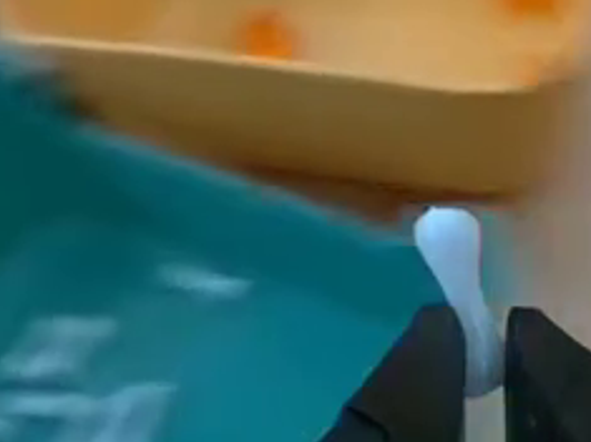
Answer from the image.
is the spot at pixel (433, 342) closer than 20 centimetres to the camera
yes
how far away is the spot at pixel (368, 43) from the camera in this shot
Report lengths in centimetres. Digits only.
32.9
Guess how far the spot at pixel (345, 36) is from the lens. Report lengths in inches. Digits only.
13.1
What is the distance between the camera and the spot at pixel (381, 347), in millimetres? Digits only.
261
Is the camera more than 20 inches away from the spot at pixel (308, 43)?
no
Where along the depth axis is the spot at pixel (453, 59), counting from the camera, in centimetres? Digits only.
31.4
